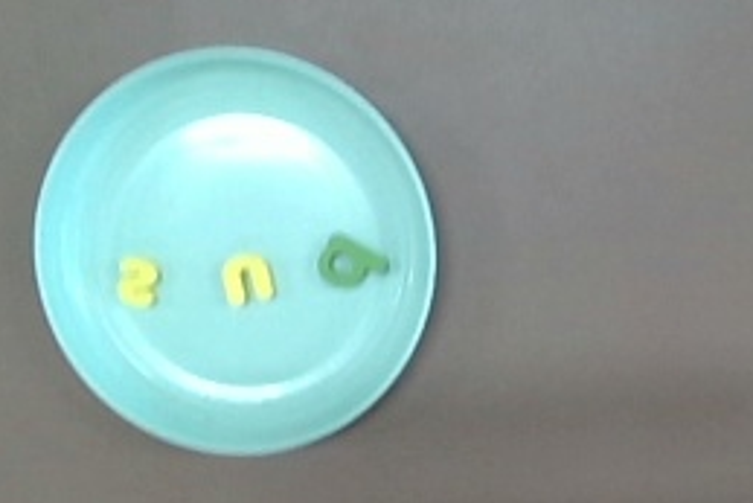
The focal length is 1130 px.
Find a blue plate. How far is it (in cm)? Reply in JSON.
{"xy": [231, 219], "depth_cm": 56.9}
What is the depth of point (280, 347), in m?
0.58
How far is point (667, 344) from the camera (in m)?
0.57
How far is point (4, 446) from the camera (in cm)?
60.0
